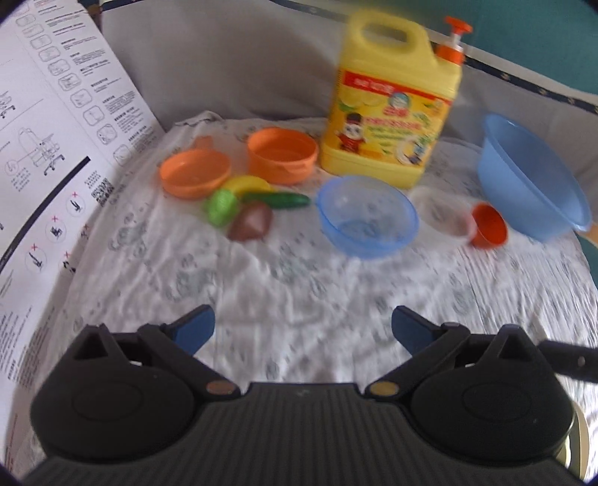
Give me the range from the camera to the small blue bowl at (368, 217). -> 325 mm
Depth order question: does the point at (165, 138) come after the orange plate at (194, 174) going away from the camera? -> Yes
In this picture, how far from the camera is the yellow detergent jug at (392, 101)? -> 285 mm
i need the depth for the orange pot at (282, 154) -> 380 mm
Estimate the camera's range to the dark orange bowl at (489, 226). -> 322 mm
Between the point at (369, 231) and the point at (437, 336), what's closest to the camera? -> The point at (437, 336)
